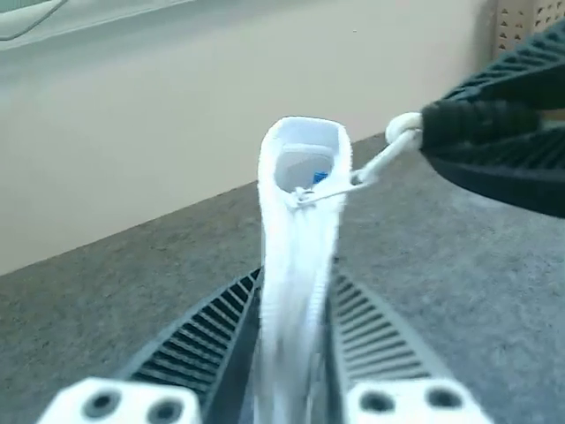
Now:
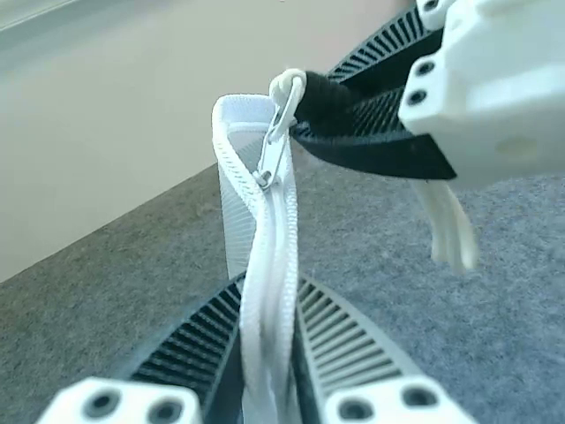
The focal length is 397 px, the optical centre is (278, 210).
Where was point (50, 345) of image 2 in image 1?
[81, 331]
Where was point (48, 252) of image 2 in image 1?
[91, 239]
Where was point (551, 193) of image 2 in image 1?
out of view
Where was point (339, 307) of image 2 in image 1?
on the gripper
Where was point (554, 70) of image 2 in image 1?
out of view
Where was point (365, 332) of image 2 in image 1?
on the gripper
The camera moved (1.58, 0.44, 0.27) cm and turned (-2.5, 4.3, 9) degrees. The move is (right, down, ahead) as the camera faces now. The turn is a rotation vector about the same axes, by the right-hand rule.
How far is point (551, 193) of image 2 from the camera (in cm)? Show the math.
Match in image 1: out of view, so can't triangulate
Depth by eye ≈ 37.5 cm
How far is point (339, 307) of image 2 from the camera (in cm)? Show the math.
Match in image 1: it moves with the camera, so can't triangulate
Depth by eye ≈ 10.2 cm
